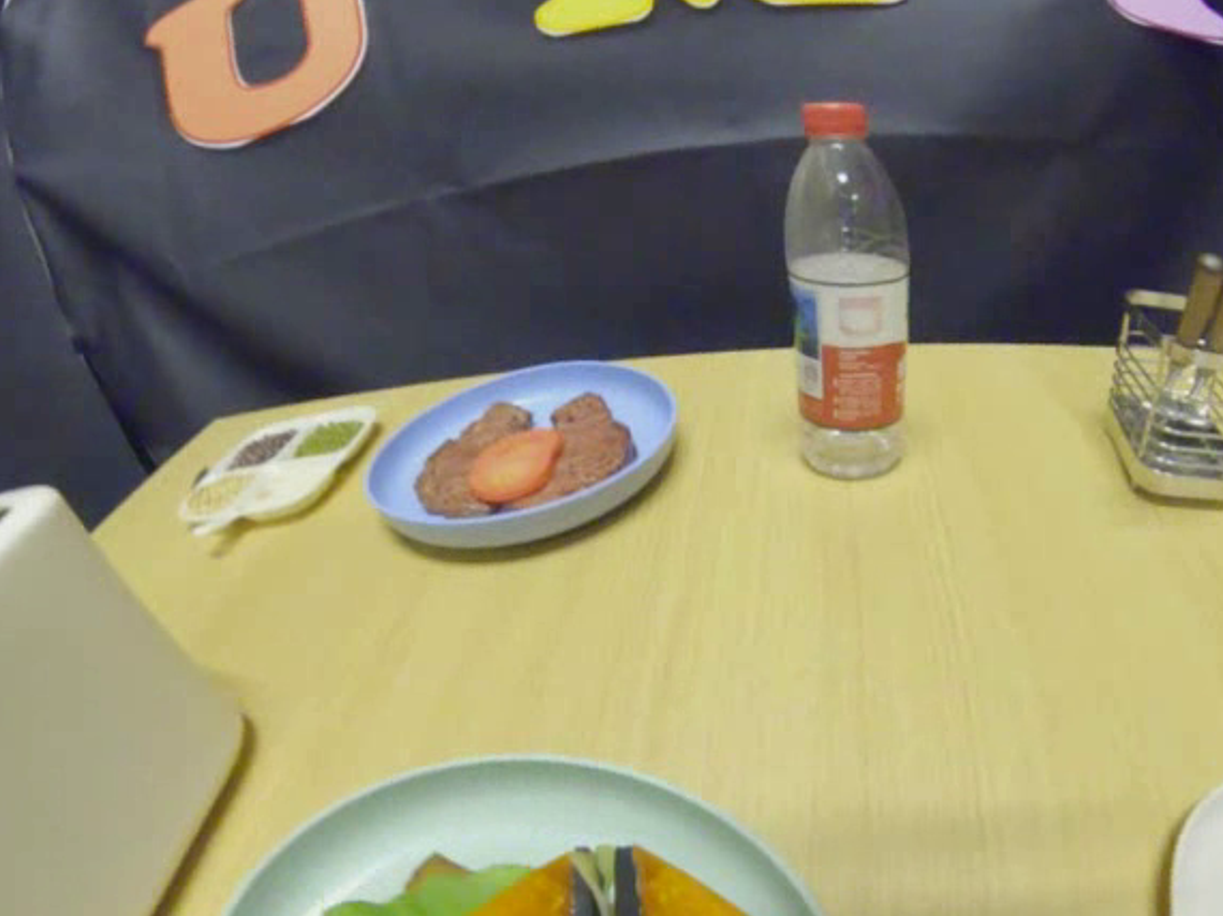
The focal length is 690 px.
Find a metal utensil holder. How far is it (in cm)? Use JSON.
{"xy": [1185, 427], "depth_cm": 29.6}
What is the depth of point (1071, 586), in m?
0.28
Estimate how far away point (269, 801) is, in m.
0.26
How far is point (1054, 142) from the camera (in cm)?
43.1
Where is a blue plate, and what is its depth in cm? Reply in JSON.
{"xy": [642, 406], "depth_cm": 46.7}
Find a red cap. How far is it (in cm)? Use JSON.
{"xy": [831, 121], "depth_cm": 25.4}
